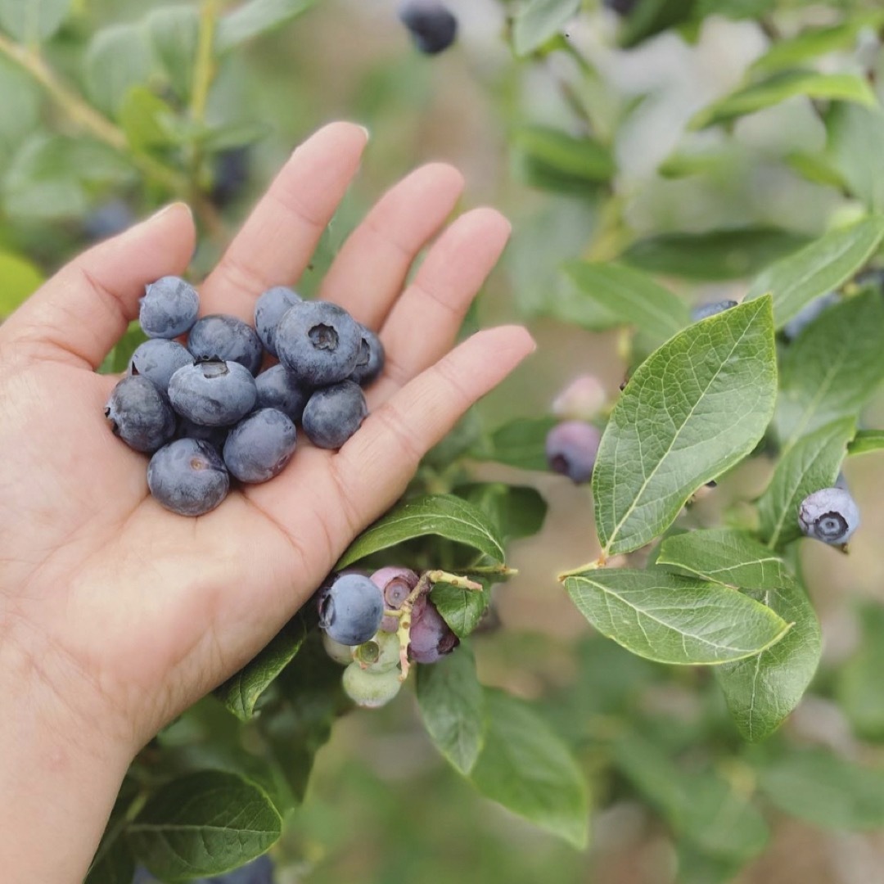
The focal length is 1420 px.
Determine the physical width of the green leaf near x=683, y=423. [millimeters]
roughly 26 mm
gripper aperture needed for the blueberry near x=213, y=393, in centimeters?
Looks like 1.8 cm.
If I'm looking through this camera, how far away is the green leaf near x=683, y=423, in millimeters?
Roughly 275 mm from the viewpoint.
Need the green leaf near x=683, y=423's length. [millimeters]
57 mm or so.
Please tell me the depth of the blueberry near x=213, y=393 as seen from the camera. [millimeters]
Depth: 294 mm.
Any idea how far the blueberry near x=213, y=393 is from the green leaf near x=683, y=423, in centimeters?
I'd say 9.6 cm.
